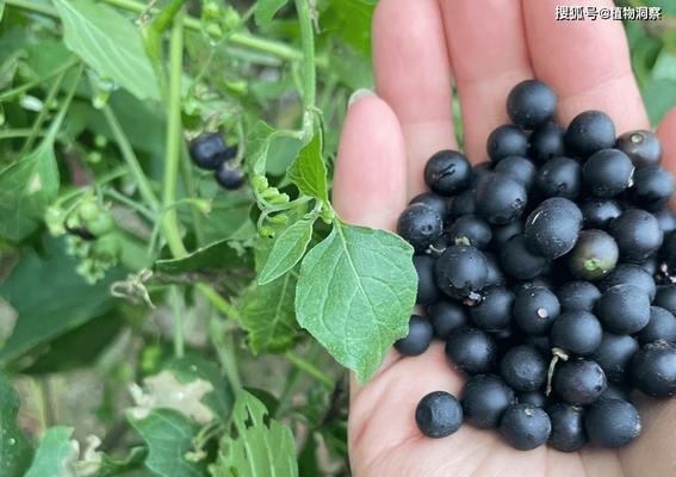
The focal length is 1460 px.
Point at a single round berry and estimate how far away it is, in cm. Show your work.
Position in the image: (553, 228)
Edges: (534, 253), (571, 202)
Apparent size = sqrt((571 - 534)**2 + (253 - 202)**2) = 63 px
Physical size ~ 1.4 cm
Depth = focal length * physical size / apparent size = 1460 * 1.4 / 63 = 32.4 cm
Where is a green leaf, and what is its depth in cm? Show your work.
Position in the image: (357, 295)
Edges: (357, 377), (361, 227)
Apparent size = sqrt((361 - 357)**2 + (377 - 227)**2) = 150 px
Physical size ~ 3.1 cm
Depth = focal length * physical size / apparent size = 1460 * 3.1 / 150 = 30.2 cm
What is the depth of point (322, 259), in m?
0.30
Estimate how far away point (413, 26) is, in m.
0.36
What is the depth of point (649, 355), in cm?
31.3
